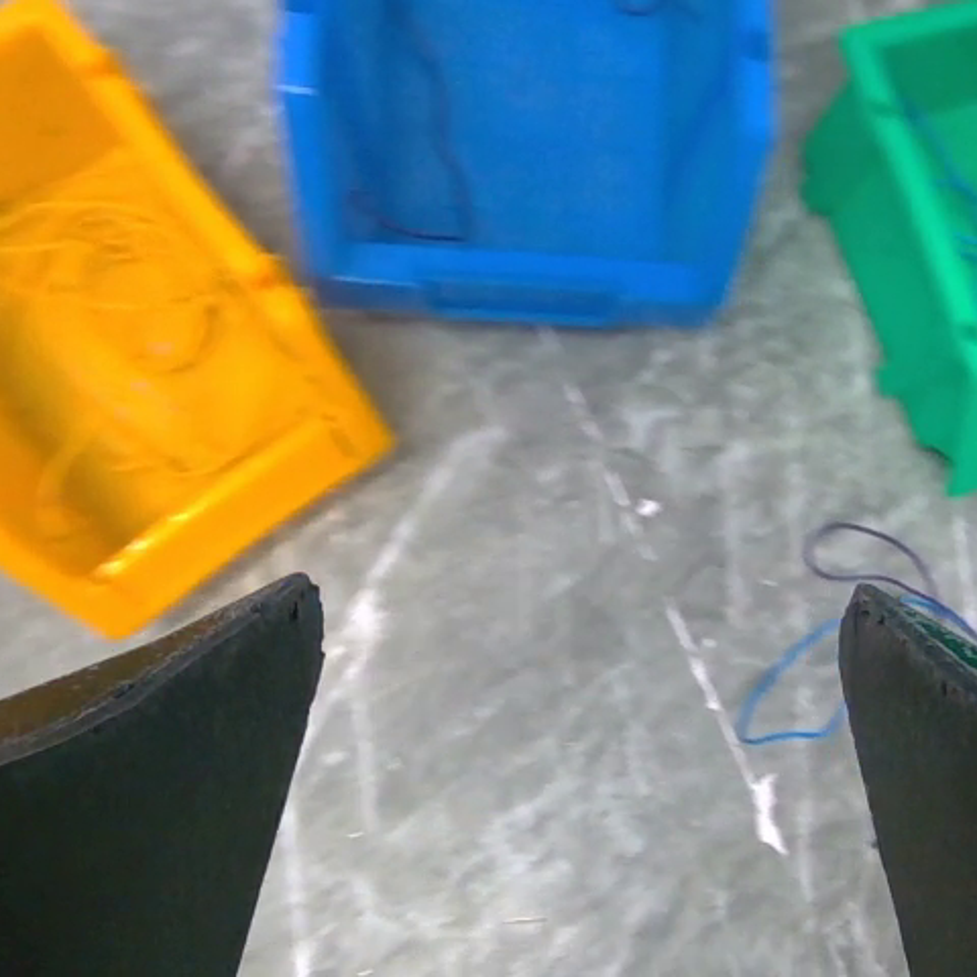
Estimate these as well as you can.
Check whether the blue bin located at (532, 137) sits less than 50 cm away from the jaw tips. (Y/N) Y
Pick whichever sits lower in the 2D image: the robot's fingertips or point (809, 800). point (809, 800)
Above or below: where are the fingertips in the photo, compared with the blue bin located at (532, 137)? below
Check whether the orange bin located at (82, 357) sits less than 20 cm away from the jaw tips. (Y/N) N
